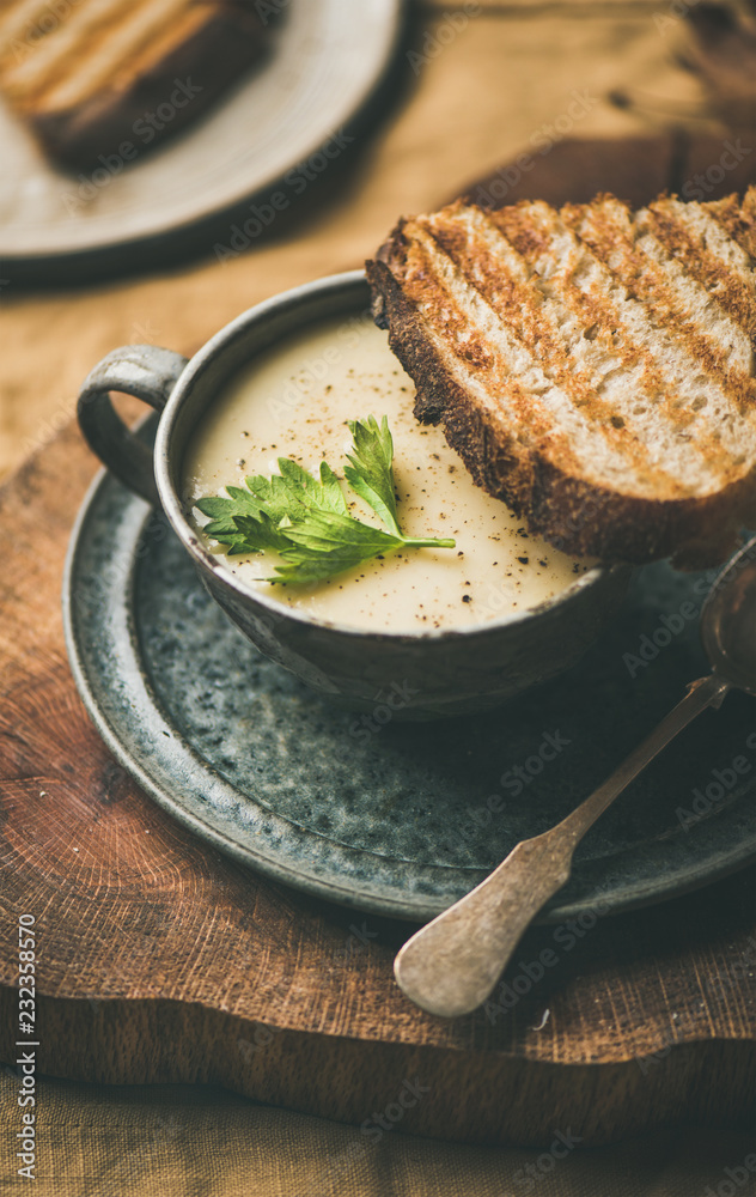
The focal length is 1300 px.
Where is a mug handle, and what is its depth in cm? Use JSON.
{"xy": [108, 423], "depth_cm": 36.4}
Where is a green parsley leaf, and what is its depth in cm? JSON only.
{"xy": [316, 514], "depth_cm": 32.4}
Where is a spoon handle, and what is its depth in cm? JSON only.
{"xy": [520, 887], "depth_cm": 30.3}
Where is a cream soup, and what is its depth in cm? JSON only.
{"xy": [424, 479], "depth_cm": 33.9}
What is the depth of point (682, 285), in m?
0.343
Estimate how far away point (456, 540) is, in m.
0.326
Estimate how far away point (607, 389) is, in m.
0.329
